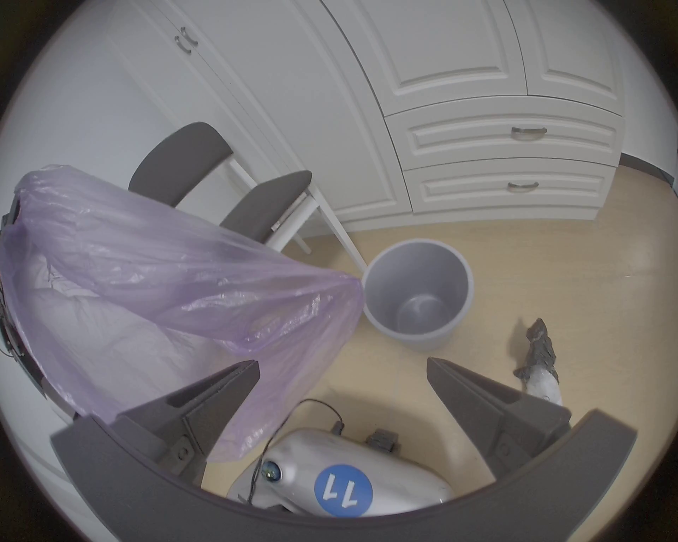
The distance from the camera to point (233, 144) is 58.1 centimetres.
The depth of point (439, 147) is 42.4 centimetres.
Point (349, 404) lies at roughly 47.5 centimetres from the camera.
